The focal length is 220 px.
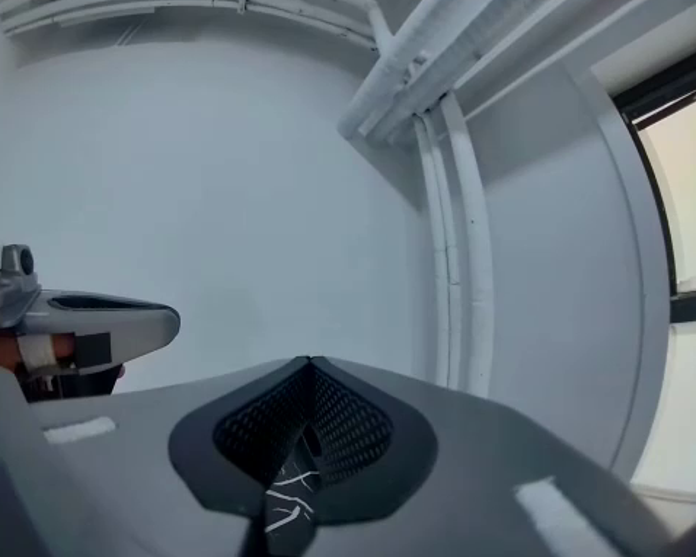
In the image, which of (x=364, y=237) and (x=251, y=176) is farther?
(x=364, y=237)

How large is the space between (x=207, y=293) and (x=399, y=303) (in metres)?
0.93

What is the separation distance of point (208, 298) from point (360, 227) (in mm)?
782

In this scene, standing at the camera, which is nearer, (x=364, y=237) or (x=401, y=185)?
(x=364, y=237)

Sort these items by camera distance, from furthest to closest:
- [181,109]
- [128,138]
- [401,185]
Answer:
[401,185] → [181,109] → [128,138]

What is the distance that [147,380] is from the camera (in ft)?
2.05

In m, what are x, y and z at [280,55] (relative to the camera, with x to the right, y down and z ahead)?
(-0.389, -1.429, 0.947)

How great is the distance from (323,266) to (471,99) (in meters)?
1.15

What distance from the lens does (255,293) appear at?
2.805 ft

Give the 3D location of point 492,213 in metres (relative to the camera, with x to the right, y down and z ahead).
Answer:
(0.660, -0.276, 0.890)

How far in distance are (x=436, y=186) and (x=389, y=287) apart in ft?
1.78

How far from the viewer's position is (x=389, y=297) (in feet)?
3.80

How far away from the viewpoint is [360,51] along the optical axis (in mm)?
1260

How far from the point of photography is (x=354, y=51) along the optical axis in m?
1.23

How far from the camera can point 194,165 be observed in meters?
0.74

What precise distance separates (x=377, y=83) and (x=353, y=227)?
2.270 ft

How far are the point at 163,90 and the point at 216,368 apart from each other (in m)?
1.40

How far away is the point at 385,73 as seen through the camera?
0.69 m

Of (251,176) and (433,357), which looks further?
(433,357)

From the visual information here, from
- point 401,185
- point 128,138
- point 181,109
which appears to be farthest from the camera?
point 401,185

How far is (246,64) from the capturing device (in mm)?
848

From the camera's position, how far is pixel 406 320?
120.4 centimetres

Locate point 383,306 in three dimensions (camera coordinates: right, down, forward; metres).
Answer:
(0.184, 0.143, 1.137)
